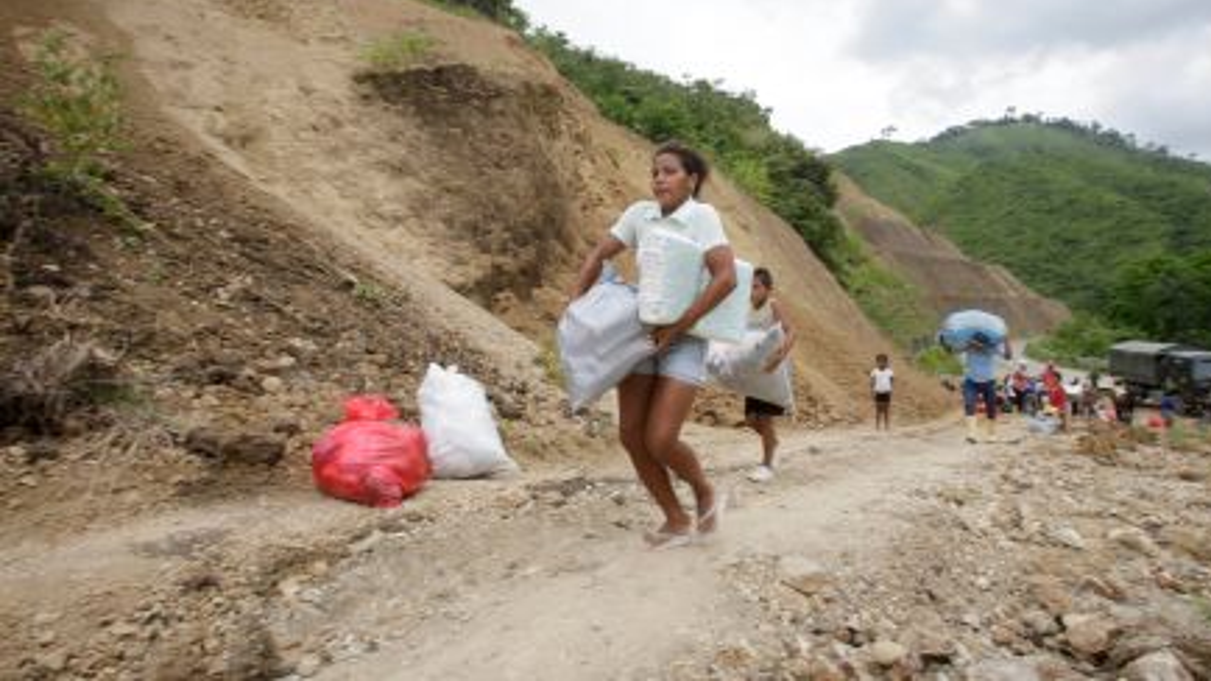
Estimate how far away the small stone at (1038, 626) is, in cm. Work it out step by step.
Edges: (1022, 624), (1059, 624)
Real span ~ 14.4 cm
Apparent span = 1059 - 1022 = 37 px
Focal length ~ 970 px
Distance = focal length * real span / apparent span = 970 * 14.4 / 37 = 377.5 cm
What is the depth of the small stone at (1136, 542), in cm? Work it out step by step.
Edges: (1109, 531), (1158, 553)
Real span ~ 27.0 cm
Apparent span = sqrt((1158 - 1109)**2 + (553 - 531)**2) = 54 px
Distance = focal length * real span / apparent span = 970 * 27.0 / 54 = 485.0 cm
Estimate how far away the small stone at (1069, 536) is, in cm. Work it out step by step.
Edges: (1048, 531), (1086, 542)
Real span ~ 20.2 cm
Apparent span = sqrt((1086 - 1048)**2 + (542 - 531)**2) = 40 px
Distance = focal length * real span / apparent span = 970 * 20.2 / 40 = 489.9 cm
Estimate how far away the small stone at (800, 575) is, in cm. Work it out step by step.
Edges: (776, 564), (829, 585)
Real span ~ 22.0 cm
Apparent span = sqrt((829 - 776)**2 + (585 - 564)**2) = 57 px
Distance = focal length * real span / apparent span = 970 * 22.0 / 57 = 374.4 cm
